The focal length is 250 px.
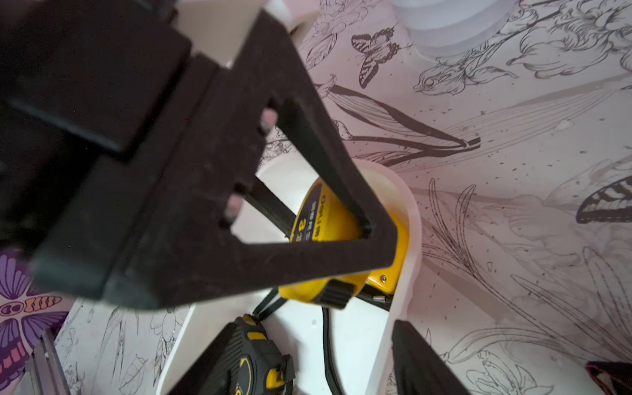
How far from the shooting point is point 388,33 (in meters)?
0.310

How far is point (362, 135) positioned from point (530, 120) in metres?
0.141

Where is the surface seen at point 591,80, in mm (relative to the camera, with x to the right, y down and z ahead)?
(199, -78, 180)

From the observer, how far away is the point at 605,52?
18.1 centimetres

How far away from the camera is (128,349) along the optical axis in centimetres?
36.2

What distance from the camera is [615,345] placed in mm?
134

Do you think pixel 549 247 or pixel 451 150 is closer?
pixel 549 247

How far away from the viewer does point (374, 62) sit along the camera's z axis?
30.6cm

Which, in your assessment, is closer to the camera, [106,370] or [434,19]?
[434,19]

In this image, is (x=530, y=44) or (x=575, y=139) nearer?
(x=575, y=139)

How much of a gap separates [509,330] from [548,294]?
3.1 cm

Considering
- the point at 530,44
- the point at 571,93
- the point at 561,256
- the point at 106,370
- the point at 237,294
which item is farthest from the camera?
the point at 106,370

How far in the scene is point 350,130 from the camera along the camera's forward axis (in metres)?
0.287

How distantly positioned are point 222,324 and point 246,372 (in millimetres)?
57

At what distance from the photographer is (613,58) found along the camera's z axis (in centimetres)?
17.8

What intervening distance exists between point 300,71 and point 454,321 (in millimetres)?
183

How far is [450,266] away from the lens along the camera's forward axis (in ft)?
0.612

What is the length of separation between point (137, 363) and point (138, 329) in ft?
0.137

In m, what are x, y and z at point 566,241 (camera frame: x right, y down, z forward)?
(0.157, 0.025, 0.158)

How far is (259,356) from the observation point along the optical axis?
0.204 m

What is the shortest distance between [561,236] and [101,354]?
579 millimetres

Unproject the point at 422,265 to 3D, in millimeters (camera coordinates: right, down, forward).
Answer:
(83, 49, 197)

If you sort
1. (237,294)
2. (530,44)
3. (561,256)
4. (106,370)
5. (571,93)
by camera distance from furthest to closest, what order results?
1. (106,370)
2. (530,44)
3. (571,93)
4. (561,256)
5. (237,294)
